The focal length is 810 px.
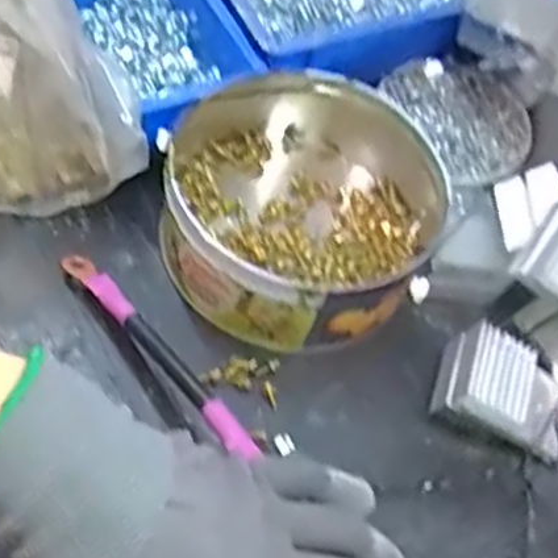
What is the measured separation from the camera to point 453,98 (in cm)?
55.7

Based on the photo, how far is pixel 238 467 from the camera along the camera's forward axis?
11.63 inches

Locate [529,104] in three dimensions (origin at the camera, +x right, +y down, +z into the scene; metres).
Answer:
(0.159, -0.110, 0.566)

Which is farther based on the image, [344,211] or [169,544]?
[344,211]

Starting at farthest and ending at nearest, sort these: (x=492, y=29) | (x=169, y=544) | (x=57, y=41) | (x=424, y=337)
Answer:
(x=492, y=29)
(x=424, y=337)
(x=57, y=41)
(x=169, y=544)

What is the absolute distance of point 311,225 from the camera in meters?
0.492

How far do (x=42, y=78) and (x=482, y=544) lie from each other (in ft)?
1.060

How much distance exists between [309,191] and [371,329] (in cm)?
10.0

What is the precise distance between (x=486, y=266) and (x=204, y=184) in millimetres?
168

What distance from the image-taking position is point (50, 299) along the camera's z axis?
1.467 ft

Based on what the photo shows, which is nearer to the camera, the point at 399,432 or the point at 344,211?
the point at 399,432

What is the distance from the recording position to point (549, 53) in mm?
479

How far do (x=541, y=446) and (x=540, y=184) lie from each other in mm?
147

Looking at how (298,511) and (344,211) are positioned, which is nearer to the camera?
(298,511)

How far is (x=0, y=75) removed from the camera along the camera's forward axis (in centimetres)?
42.9

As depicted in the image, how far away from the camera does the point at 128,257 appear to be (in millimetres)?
463

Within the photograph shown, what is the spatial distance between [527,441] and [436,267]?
0.345ft

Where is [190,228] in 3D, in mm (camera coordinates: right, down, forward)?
(-47, -26, 423)

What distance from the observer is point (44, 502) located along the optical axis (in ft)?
0.772

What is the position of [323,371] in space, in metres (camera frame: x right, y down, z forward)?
(0.023, 0.051, 0.446)

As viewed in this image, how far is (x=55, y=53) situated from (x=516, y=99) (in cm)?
30.6

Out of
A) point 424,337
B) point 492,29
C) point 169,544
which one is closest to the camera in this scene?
point 169,544

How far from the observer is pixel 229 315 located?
434mm
